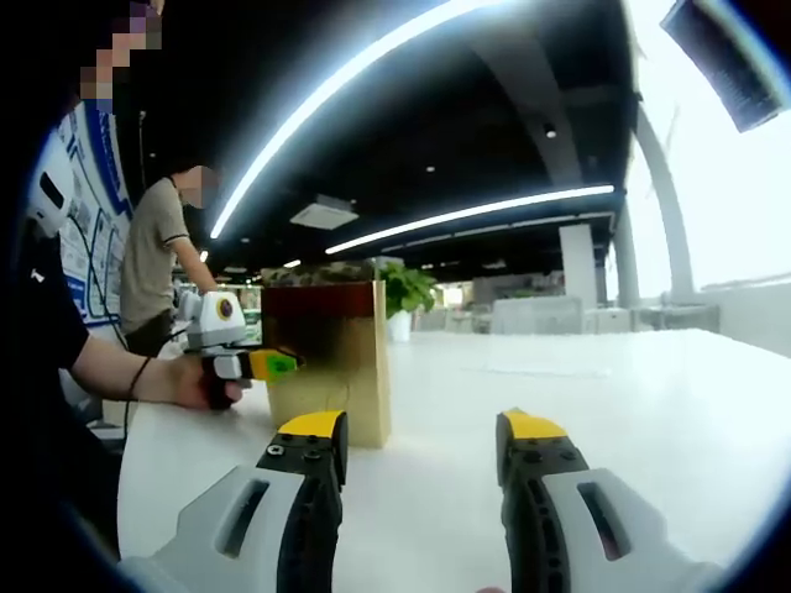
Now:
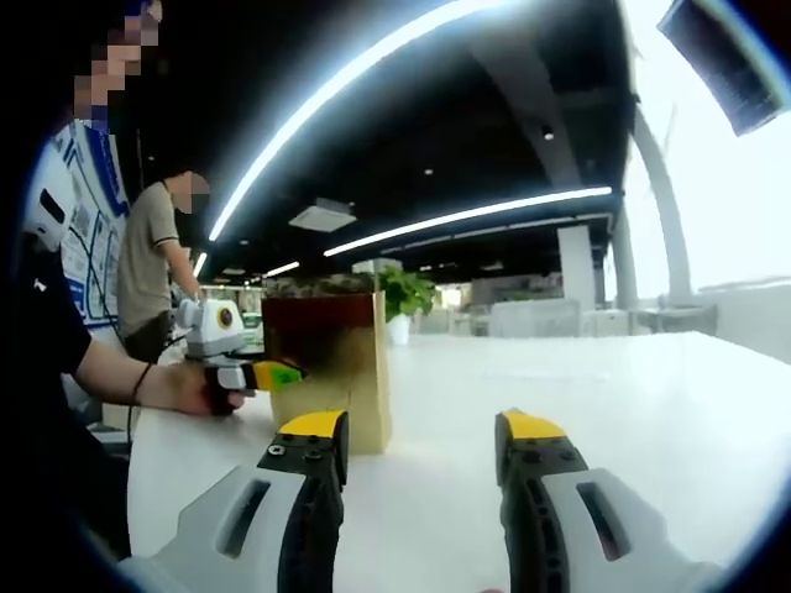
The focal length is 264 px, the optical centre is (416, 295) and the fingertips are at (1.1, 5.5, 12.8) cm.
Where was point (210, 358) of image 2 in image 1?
[208, 349]
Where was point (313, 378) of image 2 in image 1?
[310, 369]
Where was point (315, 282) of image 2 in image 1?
[314, 270]
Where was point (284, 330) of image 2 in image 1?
[282, 319]
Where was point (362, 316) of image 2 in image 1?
[362, 306]
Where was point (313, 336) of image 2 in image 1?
[311, 326]
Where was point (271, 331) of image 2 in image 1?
[269, 321]
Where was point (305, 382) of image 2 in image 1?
[303, 373]
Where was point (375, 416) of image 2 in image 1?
[374, 410]
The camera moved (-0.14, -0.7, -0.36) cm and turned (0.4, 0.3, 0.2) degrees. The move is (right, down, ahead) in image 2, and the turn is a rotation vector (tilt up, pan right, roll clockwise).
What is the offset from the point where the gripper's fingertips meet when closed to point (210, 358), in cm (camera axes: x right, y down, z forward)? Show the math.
Match in image 1: (208, 349)
Lens distortion: too large to triangulate
Depth by eye ~ 22.1 cm
Right of the camera ~ -23.1 cm
Down from the camera ~ 7.1 cm
From the fingertips = (right, down, depth) - fingertips = (-23.1, 7.1, 22.1) - (1.1, 5.5, 12.8) = (-24.2, 1.6, 9.3) cm
Between the fingers? no
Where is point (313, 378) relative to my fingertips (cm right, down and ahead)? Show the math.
Match in image 1: (310, 369)
Lens distortion: small
Corrected for the turn = (310, 369) rotated by (-0.4, -0.3, -0.2) degrees = (308, 372)
Parallax in y = 372 - 378 = -6 px, too small to triangulate
Depth by eye ~ 23.0 cm
Right of the camera ~ -9.9 cm
Down from the camera ~ 8.0 cm
From the fingertips = (right, down, depth) - fingertips = (-9.9, 8.0, 23.0) - (1.1, 5.5, 12.8) = (-11.0, 2.5, 10.2) cm
Between the fingers? no
